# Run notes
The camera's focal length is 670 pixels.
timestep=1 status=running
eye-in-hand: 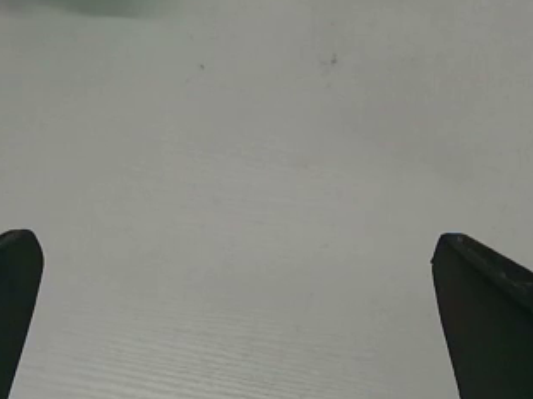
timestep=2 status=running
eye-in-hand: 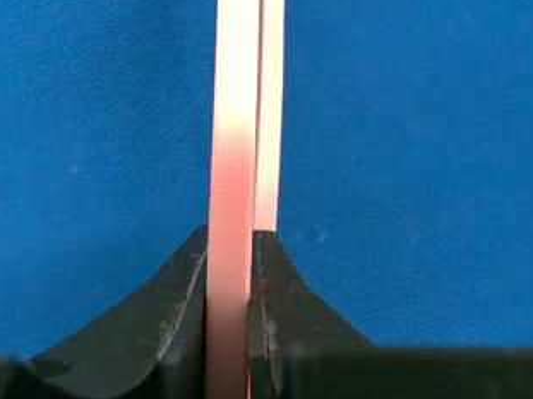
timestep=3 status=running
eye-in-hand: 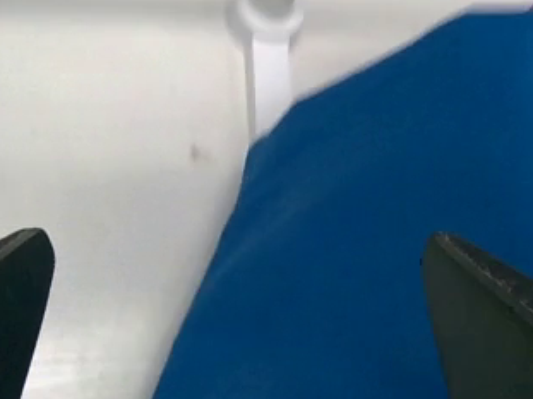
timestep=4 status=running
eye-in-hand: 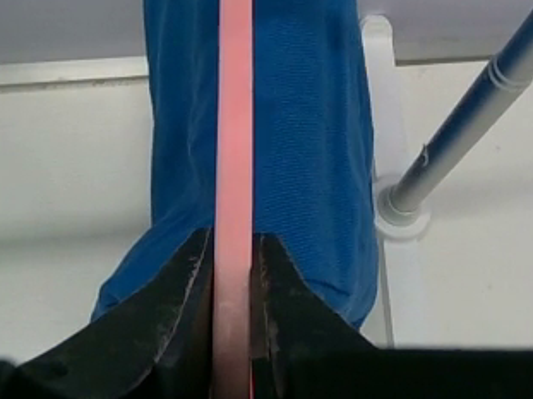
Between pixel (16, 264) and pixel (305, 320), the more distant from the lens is pixel (16, 264).
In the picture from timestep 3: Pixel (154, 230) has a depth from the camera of 419 millimetres.
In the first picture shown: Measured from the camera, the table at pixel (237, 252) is 414 millimetres away.
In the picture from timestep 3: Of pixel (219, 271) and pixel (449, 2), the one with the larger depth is pixel (449, 2).
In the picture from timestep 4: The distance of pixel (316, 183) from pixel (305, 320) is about 132 millimetres.
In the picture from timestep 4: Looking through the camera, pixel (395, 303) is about 535 millimetres away.
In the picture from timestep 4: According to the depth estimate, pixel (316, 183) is 222 millimetres from the camera.
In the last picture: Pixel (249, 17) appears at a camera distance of 137 millimetres.
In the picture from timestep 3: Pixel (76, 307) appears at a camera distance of 390 millimetres.
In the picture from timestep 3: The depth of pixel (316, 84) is 493 millimetres.
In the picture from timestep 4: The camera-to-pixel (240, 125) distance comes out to 130 millimetres.
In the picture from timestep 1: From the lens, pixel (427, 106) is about 469 millimetres away.
